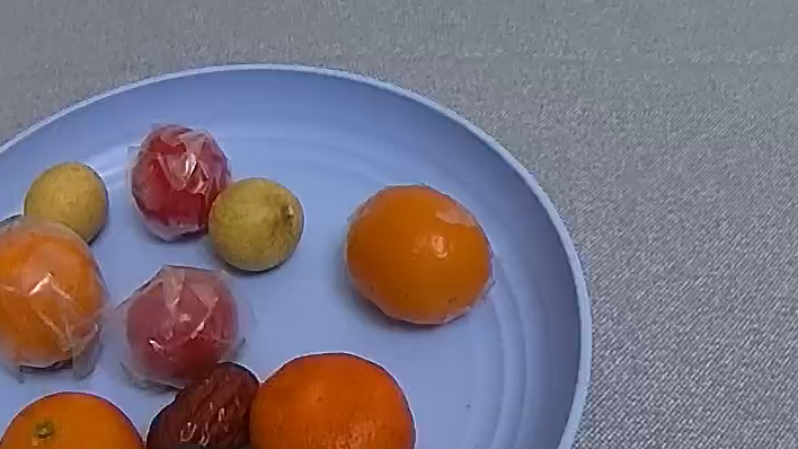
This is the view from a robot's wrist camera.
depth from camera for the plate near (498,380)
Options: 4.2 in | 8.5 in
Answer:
8.5 in
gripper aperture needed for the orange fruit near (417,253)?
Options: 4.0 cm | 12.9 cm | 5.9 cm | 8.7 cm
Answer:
4.0 cm
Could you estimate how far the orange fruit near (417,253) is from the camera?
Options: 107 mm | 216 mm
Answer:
216 mm
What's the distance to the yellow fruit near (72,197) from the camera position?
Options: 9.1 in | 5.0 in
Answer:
9.1 in
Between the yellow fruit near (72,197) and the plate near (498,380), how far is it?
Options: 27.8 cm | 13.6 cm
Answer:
13.6 cm
